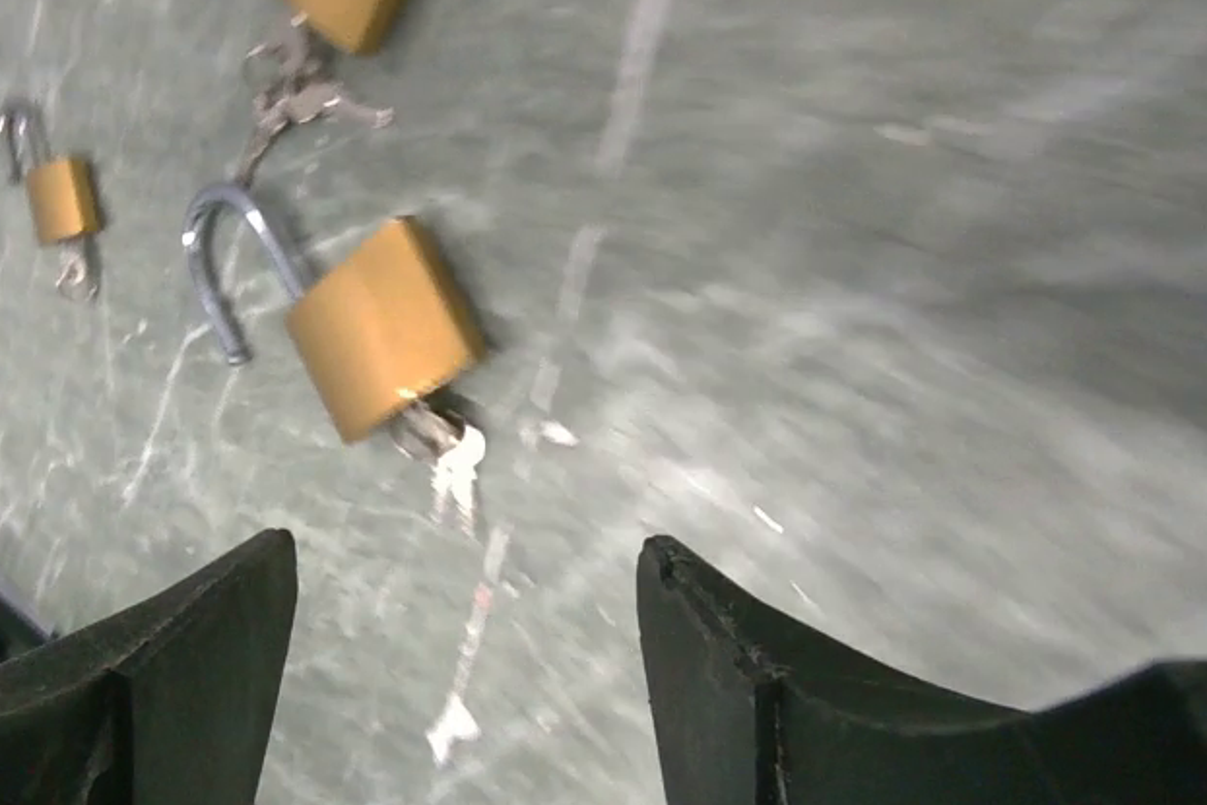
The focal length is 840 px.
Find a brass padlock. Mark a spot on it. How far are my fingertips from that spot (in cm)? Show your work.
Where the fingertips would meet: at (467, 550), depth ≈ 14.9 cm
Brass padlock: at (53, 177), depth ≈ 35.4 cm
Ahead = object depth - fingertip depth = 35.4 - 14.9 = 20.5 cm
Right of the fingertips ≈ -18.3 cm
Down from the fingertips ≈ -13.2 cm
Straight-line distance = sqrt(ahead^2 + right^2 + down^2) = sqrt(20.5^2 + (-18.3)^2 + (-13.2)^2) = 30.5 cm
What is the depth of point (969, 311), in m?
0.191
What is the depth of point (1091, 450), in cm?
18.5
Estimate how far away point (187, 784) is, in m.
0.096
